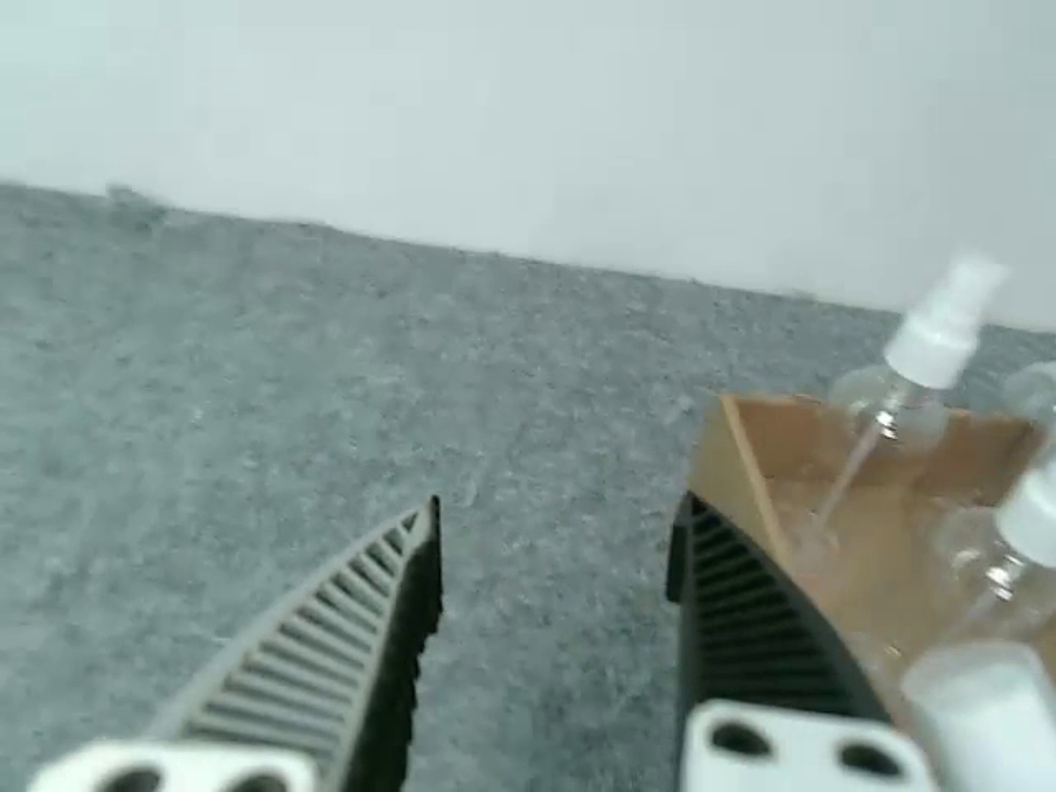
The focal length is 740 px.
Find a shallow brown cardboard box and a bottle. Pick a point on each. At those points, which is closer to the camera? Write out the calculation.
Shallow brown cardboard box: at (782, 436), depth ≈ 32.5 cm
Bottle: at (893, 408), depth ≈ 25.5 cm
Comparison: 25.5 < 32.5
Closer to the camera: bottle
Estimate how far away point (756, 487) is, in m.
0.277
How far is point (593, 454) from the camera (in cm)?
34.3
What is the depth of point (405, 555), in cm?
11.0
